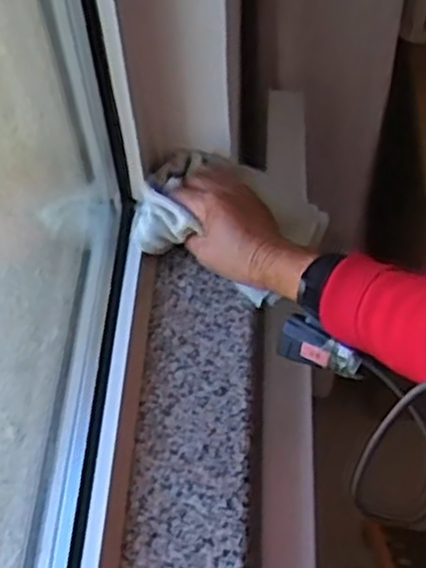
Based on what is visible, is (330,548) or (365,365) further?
(330,548)

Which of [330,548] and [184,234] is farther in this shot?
[330,548]

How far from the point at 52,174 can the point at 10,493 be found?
27.7cm

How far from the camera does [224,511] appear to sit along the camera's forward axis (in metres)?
0.553

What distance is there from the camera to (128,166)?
67.8 cm

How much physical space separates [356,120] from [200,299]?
0.439m

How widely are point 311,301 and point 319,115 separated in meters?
0.468

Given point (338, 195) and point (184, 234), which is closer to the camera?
point (184, 234)

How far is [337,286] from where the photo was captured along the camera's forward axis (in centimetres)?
55.6

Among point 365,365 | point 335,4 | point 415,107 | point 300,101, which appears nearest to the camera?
point 365,365

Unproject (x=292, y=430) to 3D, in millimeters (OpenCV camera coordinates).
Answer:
(78, 144, 744)

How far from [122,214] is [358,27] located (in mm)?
393

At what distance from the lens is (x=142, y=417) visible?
0.604m

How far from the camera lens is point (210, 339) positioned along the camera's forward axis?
2.121ft

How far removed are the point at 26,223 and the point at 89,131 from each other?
12.0 centimetres

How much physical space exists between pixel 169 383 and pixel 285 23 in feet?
1.606

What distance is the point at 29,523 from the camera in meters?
0.574

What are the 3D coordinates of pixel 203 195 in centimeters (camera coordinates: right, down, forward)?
(-0.7, -7.3, 65.7)

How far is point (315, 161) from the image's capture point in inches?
41.03

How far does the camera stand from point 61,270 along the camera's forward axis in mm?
703

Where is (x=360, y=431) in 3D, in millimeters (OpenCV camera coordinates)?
(261, 260, 1325)

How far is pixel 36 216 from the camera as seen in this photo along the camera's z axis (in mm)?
717

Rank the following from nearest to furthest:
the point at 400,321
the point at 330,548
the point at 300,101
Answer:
1. the point at 400,321
2. the point at 300,101
3. the point at 330,548
